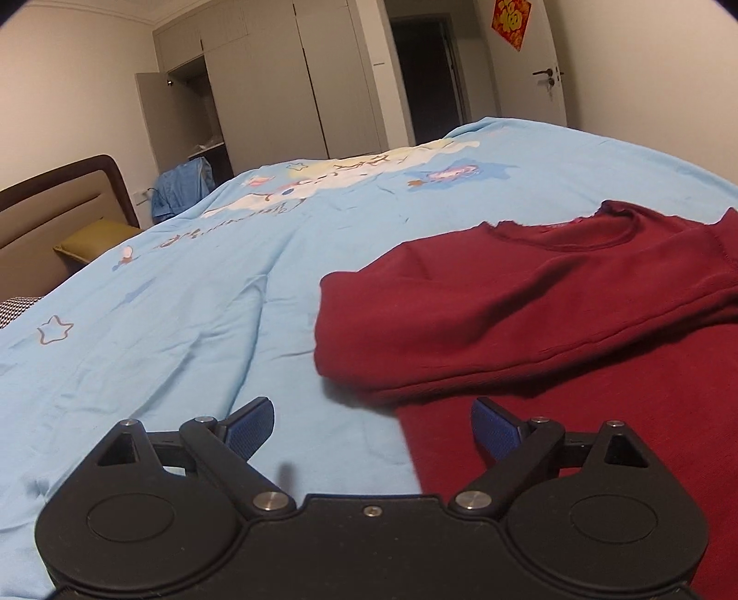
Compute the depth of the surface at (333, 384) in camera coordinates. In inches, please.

It's about 8.5 in away.

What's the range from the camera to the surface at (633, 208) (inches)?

I'd say 13.0 in.

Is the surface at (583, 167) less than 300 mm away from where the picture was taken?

No.

